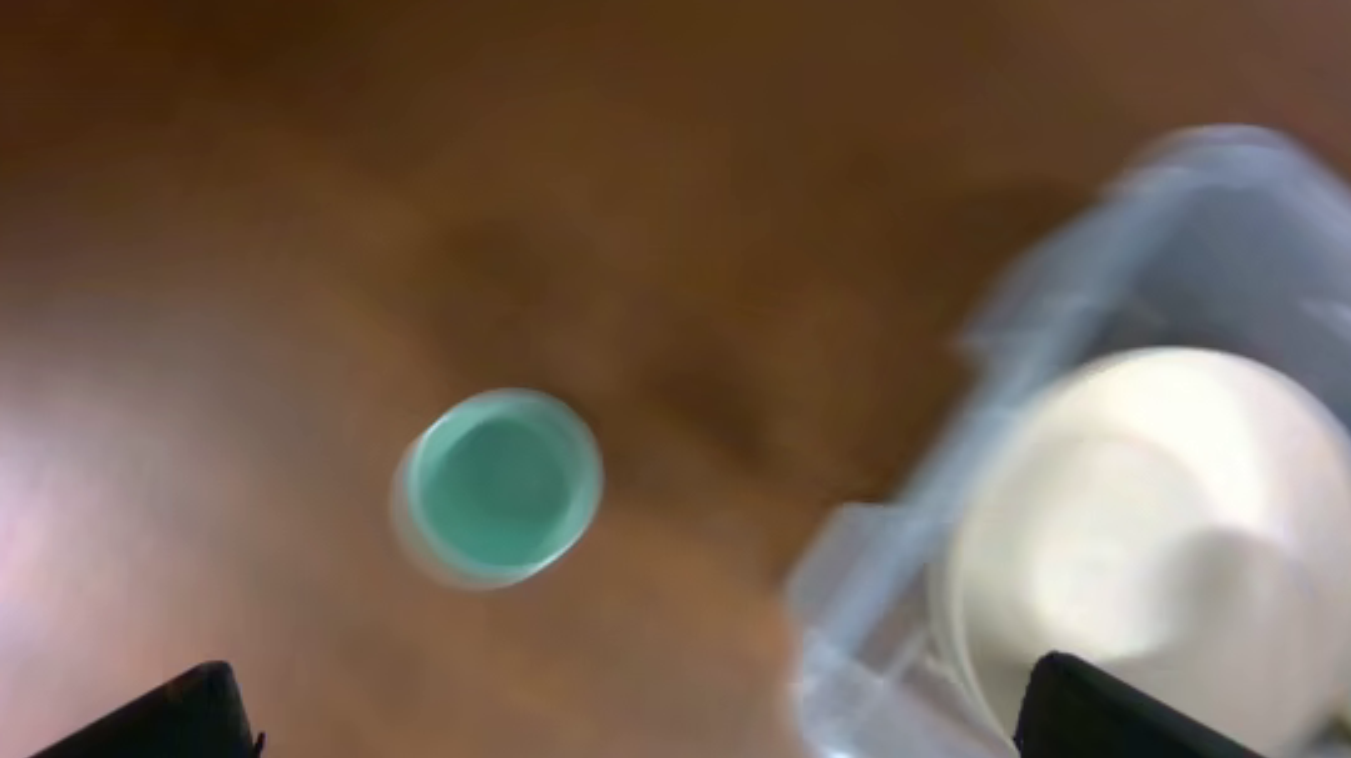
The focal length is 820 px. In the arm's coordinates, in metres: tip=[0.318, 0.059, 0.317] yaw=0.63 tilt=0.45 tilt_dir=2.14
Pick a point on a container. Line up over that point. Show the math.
Container: pixel (1234, 258)
Going straight down, the gripper lands at: (625, 473)
Error right in the image ≈ 0.258 m
Error up in the image ≈ 0.100 m
Image right, in the arm's axes = (cos(yaw), sin(yaw)) = (cos(0.63), sin(0.63)) = (0.808, 0.589)
Image up, in the arm's axes = (-sin(yaw), cos(yaw)) = (-0.589, 0.808)
Move = error right * image right + error up * image up = 0.258 * (0.808, 0.589) + 0.100 * (-0.589, 0.808) = (0.150, 0.233) m
New position = tip + move = (0.318, 0.059) + (0.150, 0.233) = (0.468, 0.292) m
Length of the move = sqrt(0.150^2 + 0.233^2) = 0.277 m
Lined up before moving (within 0.02 m)? 0.277 >= 0.02, so no
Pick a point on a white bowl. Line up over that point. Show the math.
White bowl: pixel (1169, 549)
Going straight down, the gripper lands at: (625, 473)
Error right in the image ≈ 0.275 m
Error up in the image ≈ -0.035 m
Image right, in the arm's axes = (cos(yaw), sin(yaw)) = (cos(0.63), sin(0.63)) = (0.808, 0.589)
Image up, in the arm's axes = (-sin(yaw), cos(yaw)) = (-0.589, 0.808)
Move = error right * image right + error up * image up = 0.275 * (0.808, 0.589) + (-0.035) * (-0.589, 0.808) = (0.243, 0.134) m
New position = tip + move = (0.318, 0.059) + (0.243, 0.134) = (0.561, 0.193) m
Length of the move = sqrt(0.243^2 + 0.134^2) = 0.277 m
Lined up before moving (within 0.02 m)? 0.277 >= 0.02, so no
